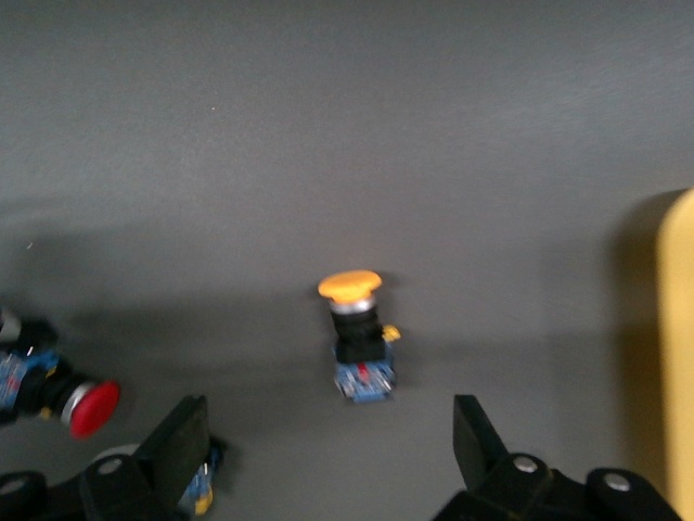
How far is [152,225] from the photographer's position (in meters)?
0.29

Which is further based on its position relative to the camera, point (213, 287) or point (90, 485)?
point (213, 287)

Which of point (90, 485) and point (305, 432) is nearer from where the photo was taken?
point (90, 485)

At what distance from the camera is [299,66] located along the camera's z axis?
26.2cm

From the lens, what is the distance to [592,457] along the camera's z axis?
28.5 cm

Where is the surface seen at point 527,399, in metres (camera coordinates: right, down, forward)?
(0.121, 0.094, 0.284)

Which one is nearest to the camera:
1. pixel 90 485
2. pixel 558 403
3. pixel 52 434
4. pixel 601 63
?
pixel 90 485

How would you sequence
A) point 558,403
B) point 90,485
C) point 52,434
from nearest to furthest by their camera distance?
point 90,485 → point 558,403 → point 52,434

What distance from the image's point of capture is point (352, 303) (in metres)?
0.26

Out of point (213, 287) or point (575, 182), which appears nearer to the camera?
point (575, 182)

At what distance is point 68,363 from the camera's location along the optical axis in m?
0.31

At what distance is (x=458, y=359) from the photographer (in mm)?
284

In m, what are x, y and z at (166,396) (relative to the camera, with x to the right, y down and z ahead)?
(-0.135, 0.099, 0.306)

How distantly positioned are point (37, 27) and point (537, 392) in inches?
16.10

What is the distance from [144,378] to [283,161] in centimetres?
18.8

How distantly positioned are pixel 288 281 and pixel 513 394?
0.560ft

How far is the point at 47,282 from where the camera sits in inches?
11.79

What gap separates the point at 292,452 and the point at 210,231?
0.17 m

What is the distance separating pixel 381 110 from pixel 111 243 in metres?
0.20

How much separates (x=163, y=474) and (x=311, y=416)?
0.19m

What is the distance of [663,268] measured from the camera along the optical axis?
234 mm

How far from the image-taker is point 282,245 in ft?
0.92

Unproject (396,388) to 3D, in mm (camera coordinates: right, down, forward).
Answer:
(32, 87, 291)
